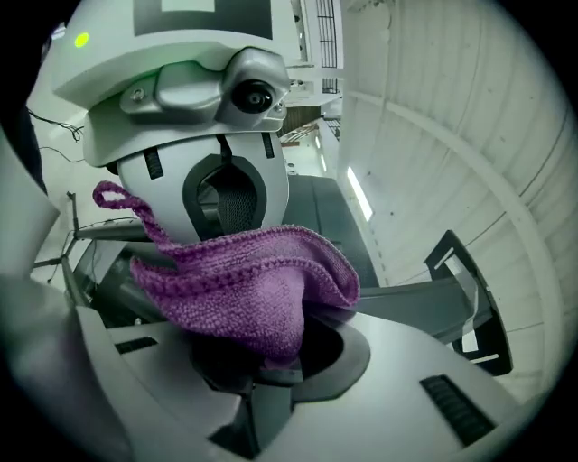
How much depth separates the surface at column 248, row 224 from the surface at column 340, row 218, in m?
By about 0.30 m.
From the camera, how far is the surface at column 299, row 108, in m?
Looks like 4.42 m.
What's the camera's distance to the surface at column 350, row 148, in m?
Close to 2.69 m.
Is the surface at column 375, row 139 further away from the camera than the surface at column 406, row 252? Return a boolean.
true
what depth is the surface at column 228, row 136 at
[m]
About 0.06 m.
